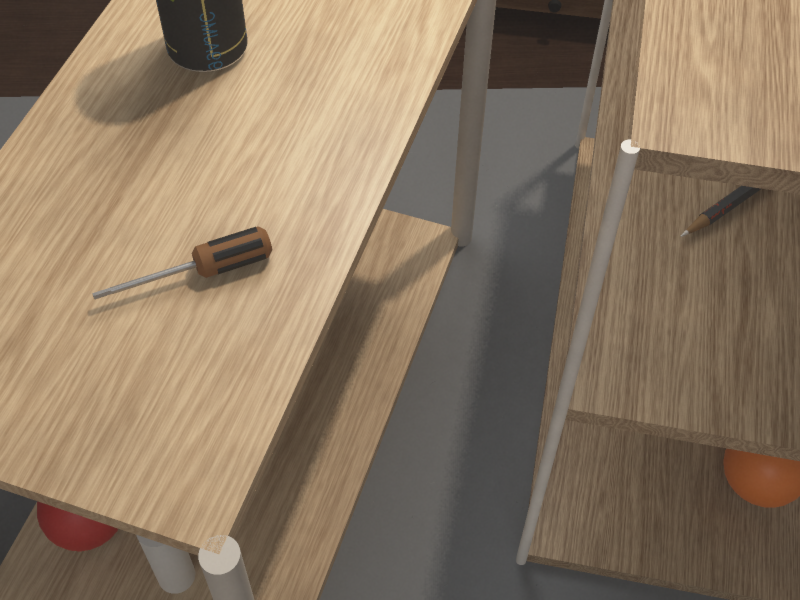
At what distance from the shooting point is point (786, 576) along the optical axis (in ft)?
2.695

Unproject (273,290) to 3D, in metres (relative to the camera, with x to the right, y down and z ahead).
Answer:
(-0.071, -0.005, 0.614)

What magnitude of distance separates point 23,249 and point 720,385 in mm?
415

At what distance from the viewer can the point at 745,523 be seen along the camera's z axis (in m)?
0.845

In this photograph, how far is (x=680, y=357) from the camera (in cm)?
66.7

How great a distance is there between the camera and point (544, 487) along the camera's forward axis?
72.7 cm

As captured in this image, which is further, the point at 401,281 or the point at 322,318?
the point at 401,281

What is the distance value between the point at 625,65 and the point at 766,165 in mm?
374

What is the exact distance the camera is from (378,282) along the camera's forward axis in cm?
97.4

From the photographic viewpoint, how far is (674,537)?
0.838 meters

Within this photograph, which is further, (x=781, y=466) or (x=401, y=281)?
(x=401, y=281)

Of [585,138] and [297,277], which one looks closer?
[297,277]

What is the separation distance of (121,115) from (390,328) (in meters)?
0.337

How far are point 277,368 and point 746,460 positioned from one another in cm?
40.9

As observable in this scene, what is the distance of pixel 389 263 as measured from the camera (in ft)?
3.236

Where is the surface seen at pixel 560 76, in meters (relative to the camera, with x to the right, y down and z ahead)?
(0.344, -0.479, 2.358)

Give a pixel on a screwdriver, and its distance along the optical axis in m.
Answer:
(212, 258), 0.604 m

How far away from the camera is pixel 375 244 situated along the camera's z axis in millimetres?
999
